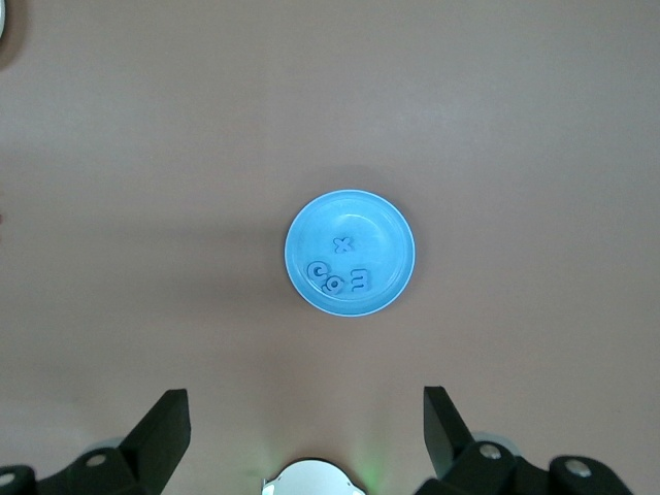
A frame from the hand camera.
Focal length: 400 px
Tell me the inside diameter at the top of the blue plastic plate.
18.4 centimetres
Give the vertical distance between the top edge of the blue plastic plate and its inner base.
1.6 centimetres
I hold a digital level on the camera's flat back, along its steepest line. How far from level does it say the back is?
13 deg
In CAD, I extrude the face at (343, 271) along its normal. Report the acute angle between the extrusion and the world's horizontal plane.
88 deg
